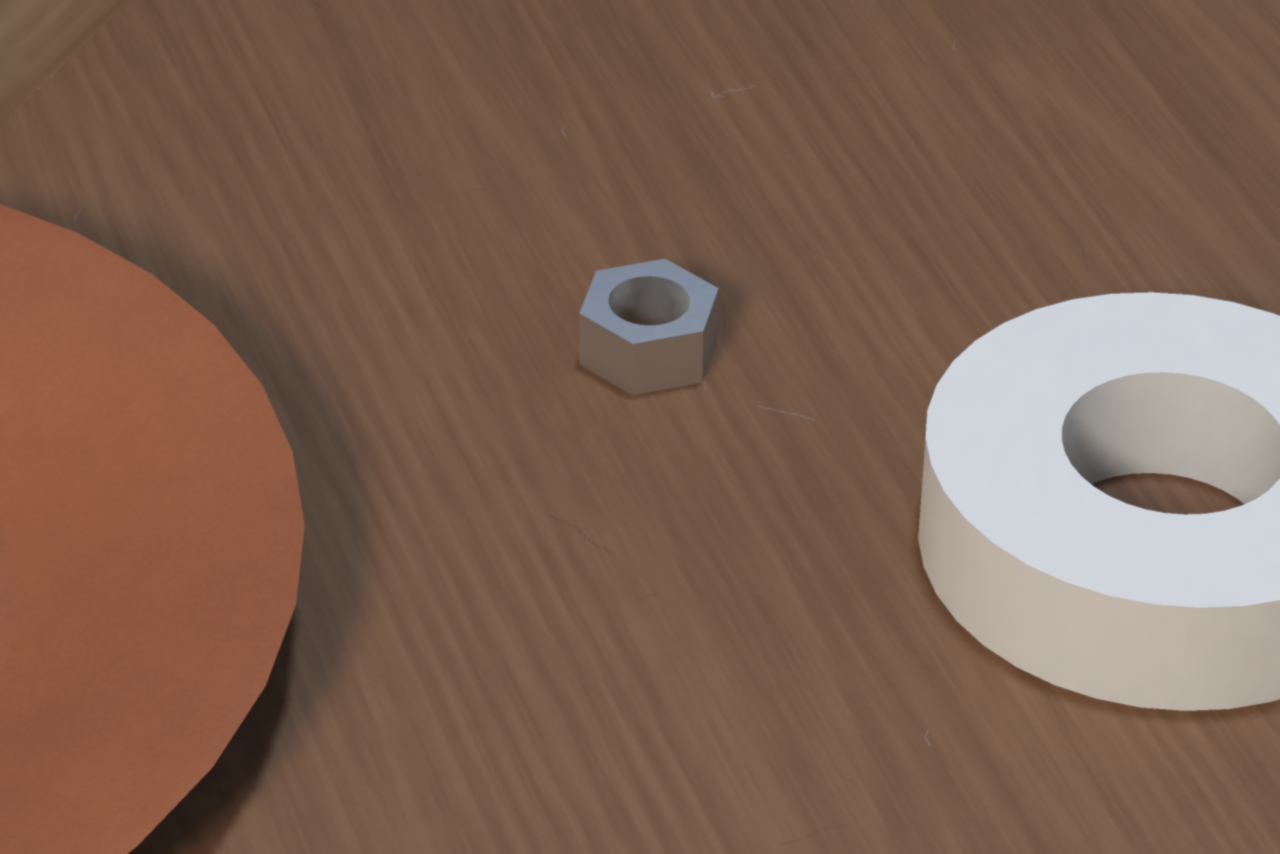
(1) Between point column 58, row 558 and point column 69, row 116, what's closest to the camera?
Solution: point column 58, row 558
(2) Quick one: depth of the nut at column 648, row 326 (cm)?
Solution: approx. 55.0 cm
(3) Point column 1133, row 704 to point column 121, row 341, how far (cm)?
Solution: approx. 15.8 cm
(4) How far away from the viewer does point column 19, row 259 sit (cm)?
Solution: approx. 55.4 cm
(5) How much distance separates the camera from point column 102, row 579 (cm)?
Solution: approx. 50.6 cm
(6) What is the depth value of point column 121, row 341 (cm)?
Solution: approx. 54.0 cm
